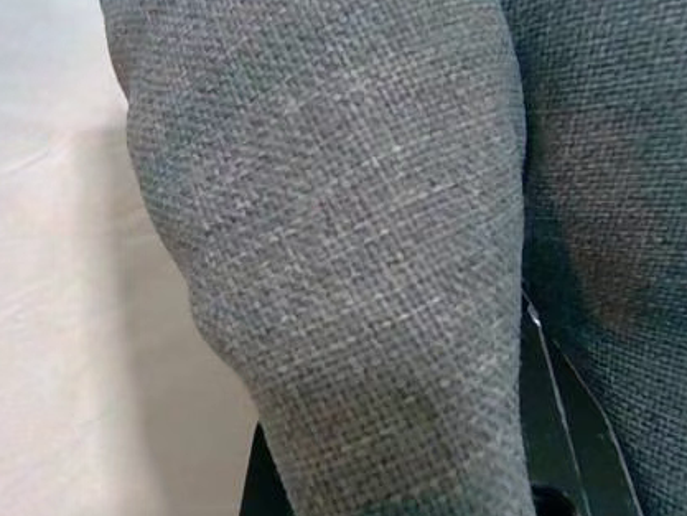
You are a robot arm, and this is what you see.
Please report how much more distance separates the camera from pixel column 121, row 467 than from pixel column 376, row 18. Reply in plain English. About 6.4 inches.
Pixel column 396, row 99 is how far from pixel column 12, row 406? Reply in plain English. Straight line: 8.8 inches.
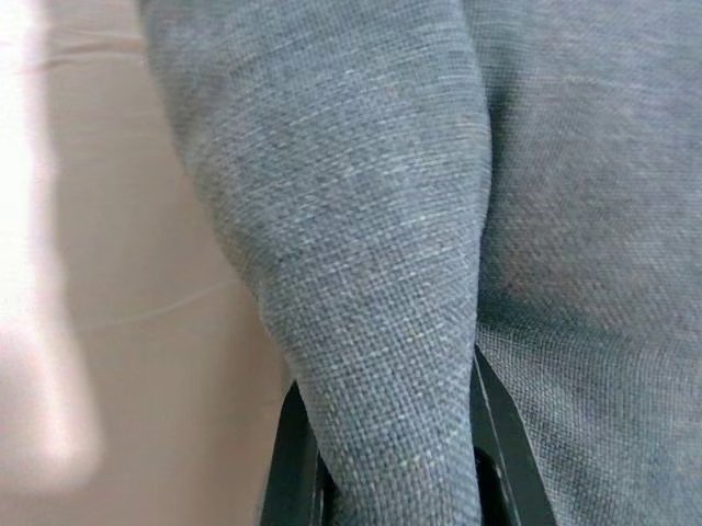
Please report how much more distance separates the camera from pixel column 573, row 349 than from pixel column 476, row 446. Reply in plain English. About 0.9 inches.
Pixel column 573, row 349 is how far from pixel column 476, row 446? Reply in plain English. Straight line: 1.4 inches.
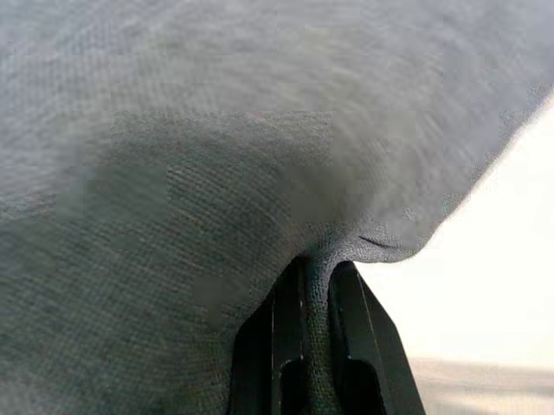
Pixel column 383, row 235 is how far from pixel column 277, row 338? Reply in plain English. Straight line: 1.8 inches.
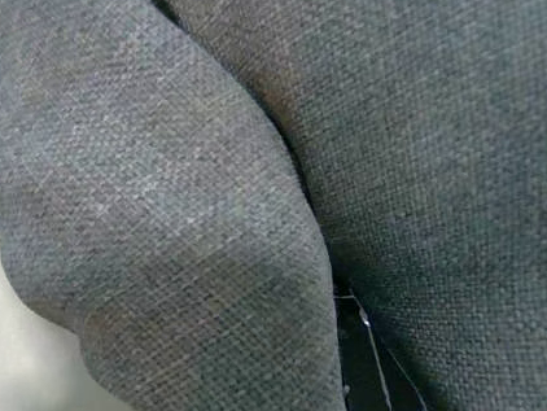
Pixel column 401, row 88 is how far from pixel column 280, row 53? Reply in plain English. Straight line: 0.6 inches.
